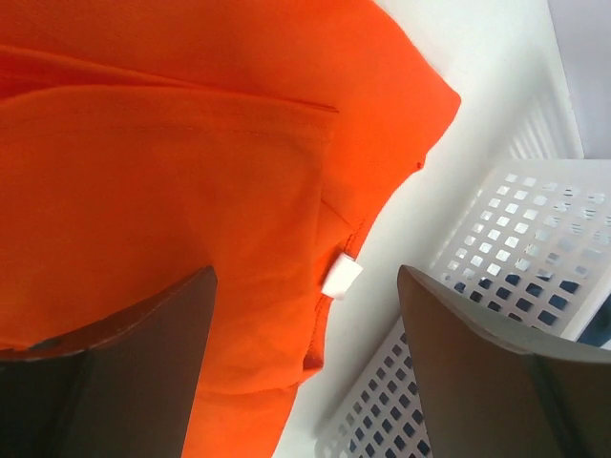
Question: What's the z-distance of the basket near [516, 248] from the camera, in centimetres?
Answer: Approximately 23.5 cm.

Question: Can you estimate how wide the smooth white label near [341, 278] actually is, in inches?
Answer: Around 1.0 in across.

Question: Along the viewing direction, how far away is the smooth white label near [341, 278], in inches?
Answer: It's 8.8 in away.

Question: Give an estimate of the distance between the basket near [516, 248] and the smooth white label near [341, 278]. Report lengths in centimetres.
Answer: Just about 11.5 cm.

